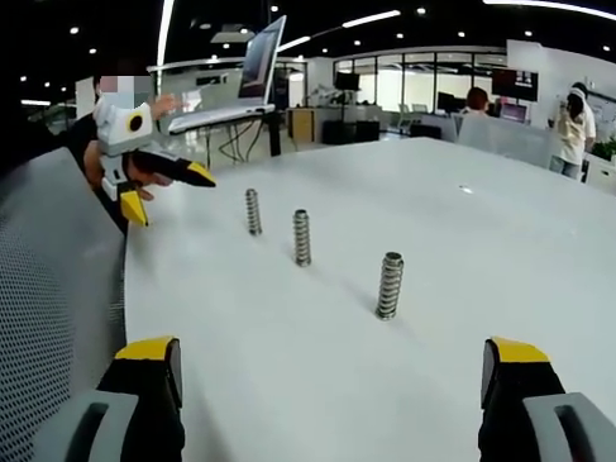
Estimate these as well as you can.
Do you think the spot at x=492, y=334 or the spot at x=491, y=155 is closer to the camera?
The spot at x=492, y=334
Farther one, the spot at x=444, y=149 or the spot at x=361, y=368?
The spot at x=444, y=149
For my depth test, please say which of the spot at x=516, y=101 and the spot at x=349, y=148 is the farther object.
The spot at x=516, y=101
Find out if the spot at x=485, y=303 is farther than 11 centimetres from the camera
Yep
